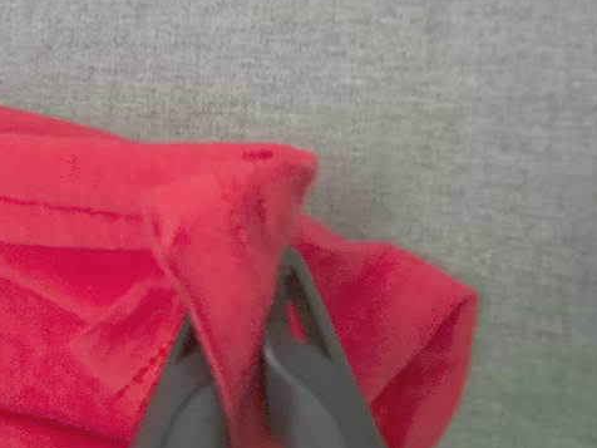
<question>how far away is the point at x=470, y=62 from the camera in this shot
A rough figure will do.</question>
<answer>140 mm</answer>
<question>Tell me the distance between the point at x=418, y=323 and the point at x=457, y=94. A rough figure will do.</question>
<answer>51 mm</answer>
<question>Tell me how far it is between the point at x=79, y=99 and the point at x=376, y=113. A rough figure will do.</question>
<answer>79 mm</answer>
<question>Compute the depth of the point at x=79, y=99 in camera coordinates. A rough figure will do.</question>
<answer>161 mm</answer>
